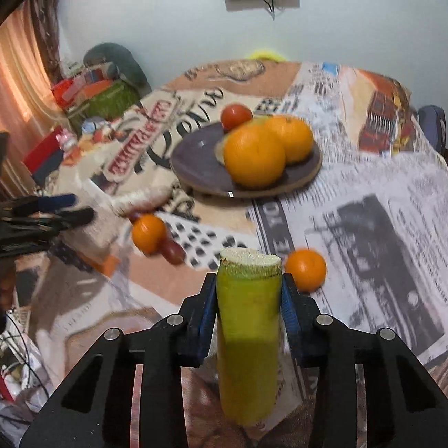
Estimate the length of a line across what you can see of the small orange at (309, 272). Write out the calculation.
Physical span ≈ 3.5 cm
Opposite edges: (294, 250), (319, 286)
Span in the image = √((319 − 294)² + (286 − 250)²) = 44 px
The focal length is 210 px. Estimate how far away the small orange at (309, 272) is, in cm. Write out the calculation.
Distance from the camera = focal length × physical span / span in the image = 210 × 3.5 / 44 = 16.7 cm
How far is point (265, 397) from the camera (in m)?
0.090
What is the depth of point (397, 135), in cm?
27.7
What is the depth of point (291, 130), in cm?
22.3
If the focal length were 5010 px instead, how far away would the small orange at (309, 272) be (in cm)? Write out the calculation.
Distance from the camera = focal length × physical span / span in the image = 5010 × 3.5 / 44 = 398.5 cm
